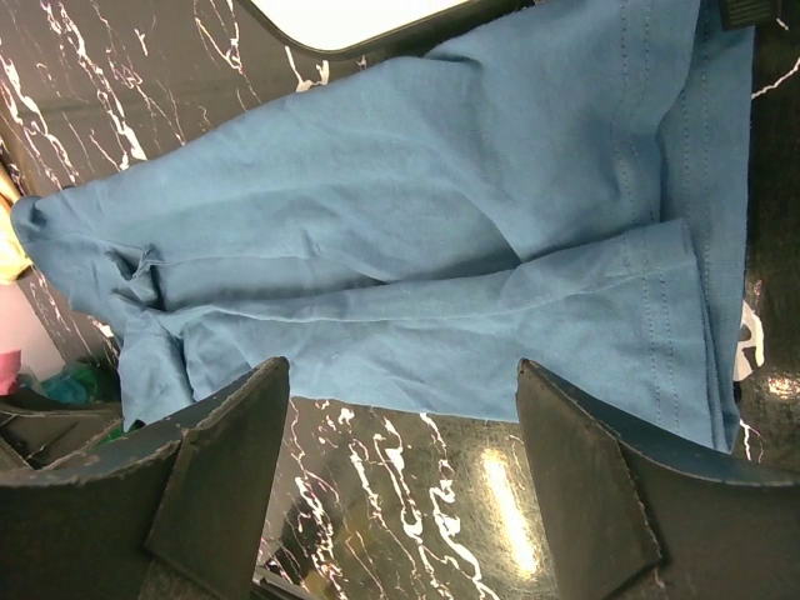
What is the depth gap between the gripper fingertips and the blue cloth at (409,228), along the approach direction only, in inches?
3.9 in
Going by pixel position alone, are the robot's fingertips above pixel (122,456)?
yes
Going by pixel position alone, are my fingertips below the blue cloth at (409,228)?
yes
